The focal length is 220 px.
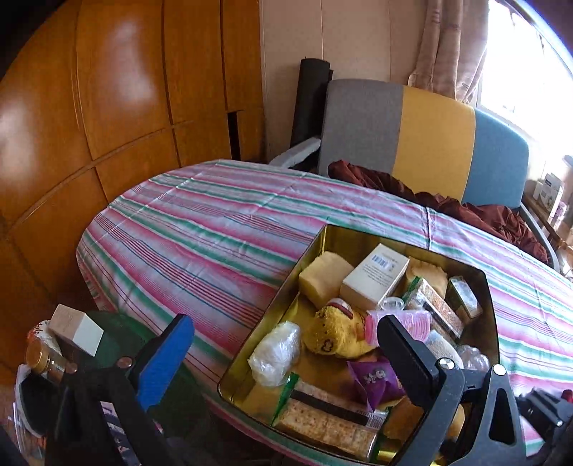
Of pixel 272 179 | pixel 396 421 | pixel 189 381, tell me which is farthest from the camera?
pixel 272 179

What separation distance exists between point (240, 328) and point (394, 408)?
0.202 metres

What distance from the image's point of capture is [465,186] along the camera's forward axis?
738 mm

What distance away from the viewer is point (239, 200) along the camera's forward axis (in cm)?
50.4

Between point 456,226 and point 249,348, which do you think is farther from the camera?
point 456,226

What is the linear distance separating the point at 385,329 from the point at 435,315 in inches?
6.90

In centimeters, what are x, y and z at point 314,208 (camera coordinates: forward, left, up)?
(46.3, -6.5, 9.0)

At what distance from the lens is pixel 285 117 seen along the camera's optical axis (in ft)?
4.153

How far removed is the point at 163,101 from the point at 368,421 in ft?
3.556

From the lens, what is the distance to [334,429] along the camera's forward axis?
0.141m

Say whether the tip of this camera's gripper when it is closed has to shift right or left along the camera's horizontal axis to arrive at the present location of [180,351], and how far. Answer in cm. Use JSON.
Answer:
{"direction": "left", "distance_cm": 5.0}

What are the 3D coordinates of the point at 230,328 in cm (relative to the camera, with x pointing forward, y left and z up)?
(25.9, 6.9, -9.8)

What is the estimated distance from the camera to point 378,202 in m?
0.478

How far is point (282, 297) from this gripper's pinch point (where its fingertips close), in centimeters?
11.6

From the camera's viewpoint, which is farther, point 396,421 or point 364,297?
point 364,297

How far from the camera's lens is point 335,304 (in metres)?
0.220

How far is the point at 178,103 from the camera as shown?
719mm

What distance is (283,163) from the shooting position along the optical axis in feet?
2.455

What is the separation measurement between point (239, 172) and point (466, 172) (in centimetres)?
99.0

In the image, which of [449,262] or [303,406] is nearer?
[303,406]

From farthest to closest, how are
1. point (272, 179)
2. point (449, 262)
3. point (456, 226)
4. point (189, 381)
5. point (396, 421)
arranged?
point (272, 179)
point (456, 226)
point (449, 262)
point (189, 381)
point (396, 421)

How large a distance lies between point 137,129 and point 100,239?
0.482 m

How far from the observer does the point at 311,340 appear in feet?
0.681

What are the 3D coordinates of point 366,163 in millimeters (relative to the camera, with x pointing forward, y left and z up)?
(951, -396, 418)

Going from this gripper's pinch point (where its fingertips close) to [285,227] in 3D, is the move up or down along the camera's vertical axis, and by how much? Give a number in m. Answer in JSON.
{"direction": "up", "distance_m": 0.080}

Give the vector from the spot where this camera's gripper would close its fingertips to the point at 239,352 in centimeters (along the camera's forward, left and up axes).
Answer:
(5.0, 4.1, -5.7)

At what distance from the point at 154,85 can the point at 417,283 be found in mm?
1035
